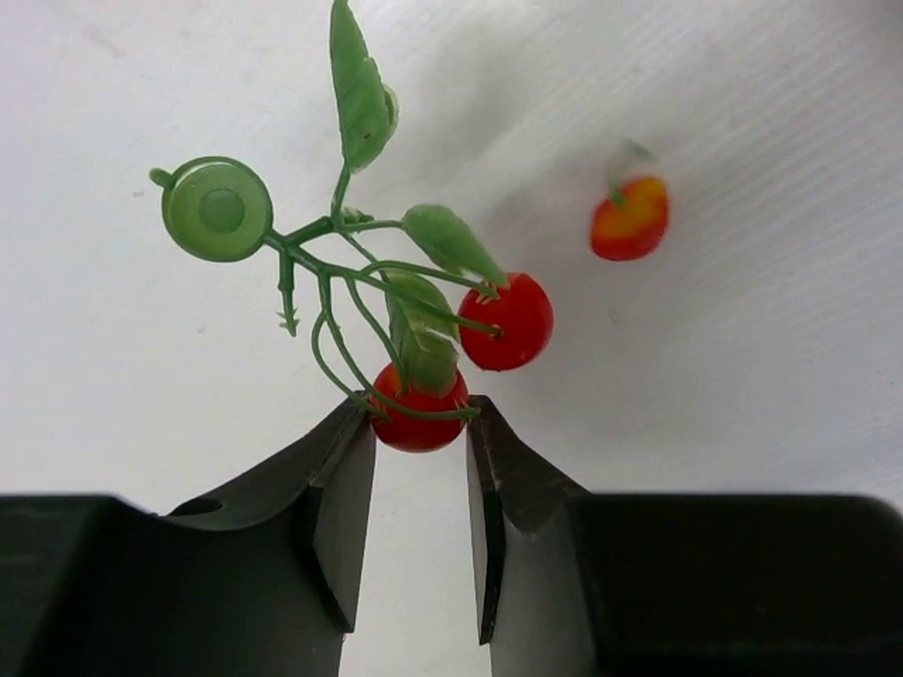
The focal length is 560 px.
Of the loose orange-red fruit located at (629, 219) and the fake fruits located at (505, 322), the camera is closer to the fake fruits.
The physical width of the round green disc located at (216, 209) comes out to 0.8 inches.
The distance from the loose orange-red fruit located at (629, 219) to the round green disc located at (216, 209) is 4.6 inches.
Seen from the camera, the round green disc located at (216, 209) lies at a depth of 4.5 inches.
